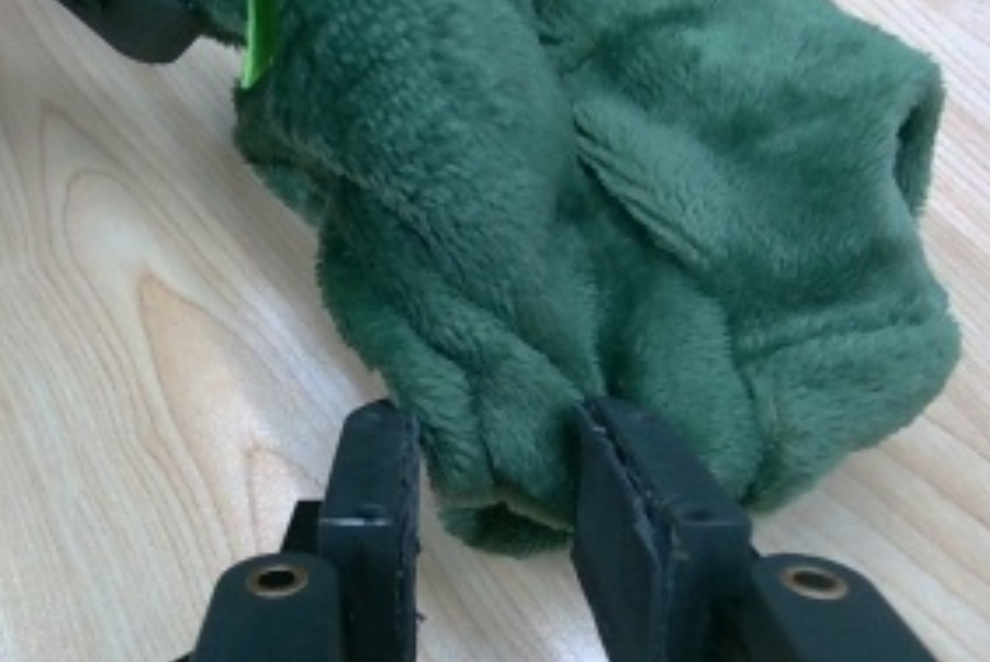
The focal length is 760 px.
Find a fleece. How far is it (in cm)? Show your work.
Location: (599, 173)
Opposite edges: (320, 271), (928, 271)
Size in pixels = 928 - 320 = 608 px
True size ≈ 9.8 cm
Depth = focal length × true size / size in pixels = 760 × 9.8 / 608 = 12.3 cm
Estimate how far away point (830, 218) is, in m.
0.113
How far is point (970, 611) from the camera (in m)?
0.147
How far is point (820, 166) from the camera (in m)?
0.115
